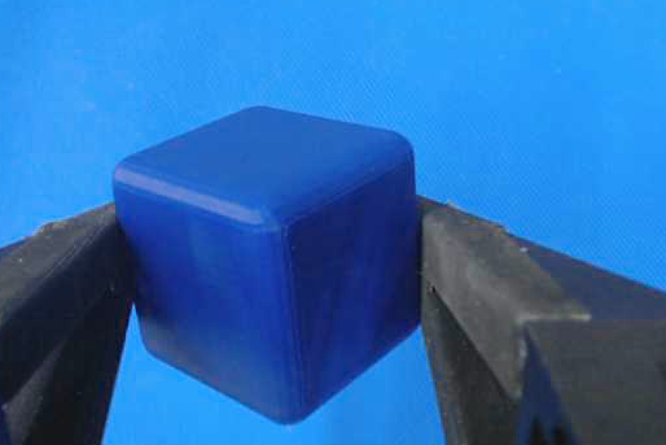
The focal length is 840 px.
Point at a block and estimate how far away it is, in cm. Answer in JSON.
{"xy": [266, 252], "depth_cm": 10.9}
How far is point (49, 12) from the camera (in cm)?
25.6
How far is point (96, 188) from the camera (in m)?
0.24
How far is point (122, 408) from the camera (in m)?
0.23
